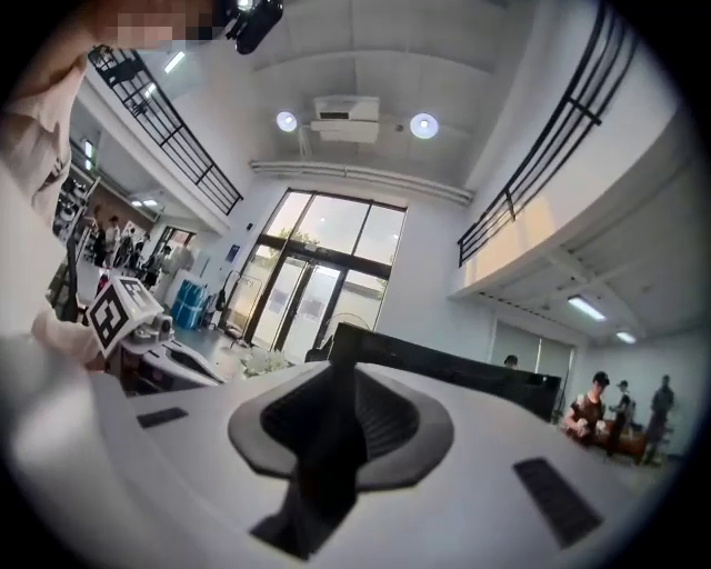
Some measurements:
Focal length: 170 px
Of the surface at [339, 283] and the surface at [203, 350], the shallower in depth is the surface at [203, 350].
In camera coordinates, the surface at [399, 287] has a depth of 10.4ft.
Looking at the surface at [249, 317] and the surface at [498, 218], the camera sits closer to the surface at [498, 218].
